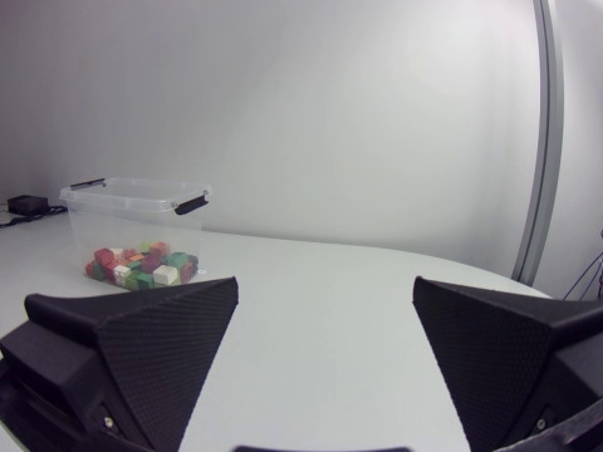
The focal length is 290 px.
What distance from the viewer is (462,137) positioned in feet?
2.335

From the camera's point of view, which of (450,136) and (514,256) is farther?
(514,256)

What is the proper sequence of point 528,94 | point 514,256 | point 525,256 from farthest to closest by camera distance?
point 514,256 → point 528,94 → point 525,256

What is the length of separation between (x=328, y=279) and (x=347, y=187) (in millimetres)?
301

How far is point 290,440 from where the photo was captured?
224 mm

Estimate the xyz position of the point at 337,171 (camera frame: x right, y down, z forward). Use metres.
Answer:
(0.097, -0.150, 0.771)

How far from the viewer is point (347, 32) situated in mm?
657

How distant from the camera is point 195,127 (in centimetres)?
76.6

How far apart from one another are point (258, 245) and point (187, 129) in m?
0.403

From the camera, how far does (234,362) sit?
0.331 m

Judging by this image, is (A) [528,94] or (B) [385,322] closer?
(B) [385,322]

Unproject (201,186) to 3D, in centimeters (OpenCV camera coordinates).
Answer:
(-20.0, -7.6, 54.2)

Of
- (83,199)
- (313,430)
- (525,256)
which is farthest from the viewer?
(525,256)

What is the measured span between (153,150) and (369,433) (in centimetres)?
89.5

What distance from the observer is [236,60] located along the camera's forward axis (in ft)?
2.310

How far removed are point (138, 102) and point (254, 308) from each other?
0.755m

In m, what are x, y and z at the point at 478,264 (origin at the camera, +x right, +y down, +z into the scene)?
(0.580, 0.135, 0.813)

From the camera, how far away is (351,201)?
791 millimetres

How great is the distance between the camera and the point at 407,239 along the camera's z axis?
80.9 centimetres

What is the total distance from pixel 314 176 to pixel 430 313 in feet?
2.320

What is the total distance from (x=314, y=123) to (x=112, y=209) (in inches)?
21.65

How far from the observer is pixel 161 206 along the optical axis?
0.376m
